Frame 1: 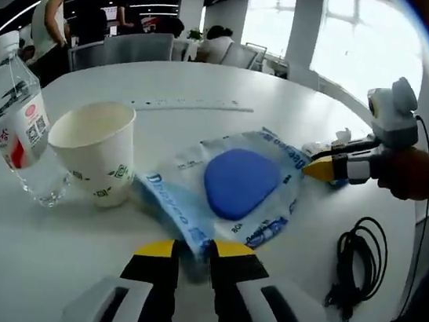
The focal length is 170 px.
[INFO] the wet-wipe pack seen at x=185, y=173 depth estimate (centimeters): 16.3
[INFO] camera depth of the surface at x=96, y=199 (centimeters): 12.6
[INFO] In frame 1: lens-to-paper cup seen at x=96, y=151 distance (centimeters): 9.2
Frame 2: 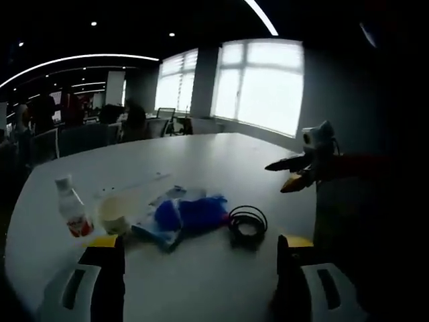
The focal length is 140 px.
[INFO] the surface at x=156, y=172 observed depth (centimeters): 54.1
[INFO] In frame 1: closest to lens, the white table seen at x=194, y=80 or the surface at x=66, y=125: surface at x=66, y=125
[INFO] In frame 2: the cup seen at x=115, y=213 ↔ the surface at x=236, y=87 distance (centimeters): 271.2
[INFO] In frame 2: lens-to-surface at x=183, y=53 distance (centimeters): 276.5
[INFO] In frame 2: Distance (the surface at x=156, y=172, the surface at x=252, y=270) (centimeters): 47.6
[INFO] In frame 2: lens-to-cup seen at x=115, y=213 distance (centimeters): 22.3
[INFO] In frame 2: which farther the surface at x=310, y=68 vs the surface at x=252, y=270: surface at x=310, y=68
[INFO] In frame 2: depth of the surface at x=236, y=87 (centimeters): 230.5
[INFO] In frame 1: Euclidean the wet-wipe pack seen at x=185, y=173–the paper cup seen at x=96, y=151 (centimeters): 8.9
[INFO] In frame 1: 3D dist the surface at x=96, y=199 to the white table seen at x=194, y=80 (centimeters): 40.5
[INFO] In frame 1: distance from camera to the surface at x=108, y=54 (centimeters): 74.6
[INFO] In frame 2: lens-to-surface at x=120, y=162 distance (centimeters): 59.0
